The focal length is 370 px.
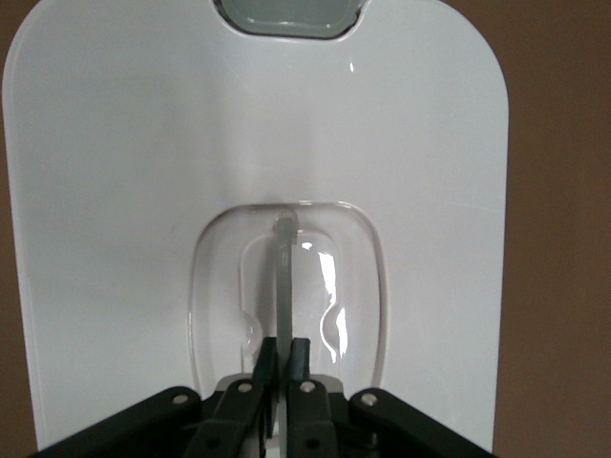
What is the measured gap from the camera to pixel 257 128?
0.166m

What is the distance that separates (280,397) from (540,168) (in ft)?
1.202

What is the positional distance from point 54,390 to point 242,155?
0.446ft

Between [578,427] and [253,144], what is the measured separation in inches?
19.85

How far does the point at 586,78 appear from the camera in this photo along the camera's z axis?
0.375 m

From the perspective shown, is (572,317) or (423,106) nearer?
(423,106)

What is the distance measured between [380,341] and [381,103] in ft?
0.397

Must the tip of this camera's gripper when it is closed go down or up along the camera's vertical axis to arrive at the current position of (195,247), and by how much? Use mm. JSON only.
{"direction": "up", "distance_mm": 56}

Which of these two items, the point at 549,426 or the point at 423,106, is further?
the point at 549,426

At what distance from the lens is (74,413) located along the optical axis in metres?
0.168

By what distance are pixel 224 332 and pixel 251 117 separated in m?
0.103

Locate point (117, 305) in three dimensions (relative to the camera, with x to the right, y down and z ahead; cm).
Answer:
(-8.6, 3.3, 16.5)

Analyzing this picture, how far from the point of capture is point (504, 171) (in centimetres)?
19.4

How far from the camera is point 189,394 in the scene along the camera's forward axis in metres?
0.113

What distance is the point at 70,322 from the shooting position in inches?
6.38

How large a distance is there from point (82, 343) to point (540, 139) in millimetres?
421

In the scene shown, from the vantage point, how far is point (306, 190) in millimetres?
175

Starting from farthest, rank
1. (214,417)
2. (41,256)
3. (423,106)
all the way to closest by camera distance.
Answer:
1. (423,106)
2. (41,256)
3. (214,417)

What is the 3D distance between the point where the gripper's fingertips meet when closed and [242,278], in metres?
0.048

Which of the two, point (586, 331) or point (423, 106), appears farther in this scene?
point (586, 331)

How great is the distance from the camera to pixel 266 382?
0.416ft

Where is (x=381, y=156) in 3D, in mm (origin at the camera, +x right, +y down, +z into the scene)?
(35, -37, 179)

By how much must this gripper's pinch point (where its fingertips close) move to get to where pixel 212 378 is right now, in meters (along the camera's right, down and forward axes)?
(-0.037, 0.010, 0.019)

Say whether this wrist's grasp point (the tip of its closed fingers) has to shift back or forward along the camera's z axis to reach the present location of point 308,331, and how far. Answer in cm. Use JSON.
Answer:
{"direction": "forward", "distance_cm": 2.7}

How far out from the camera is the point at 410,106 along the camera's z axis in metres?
0.178

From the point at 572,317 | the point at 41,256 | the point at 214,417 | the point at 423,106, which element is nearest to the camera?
the point at 214,417

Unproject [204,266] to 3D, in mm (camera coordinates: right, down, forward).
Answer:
(-49, 16, 174)
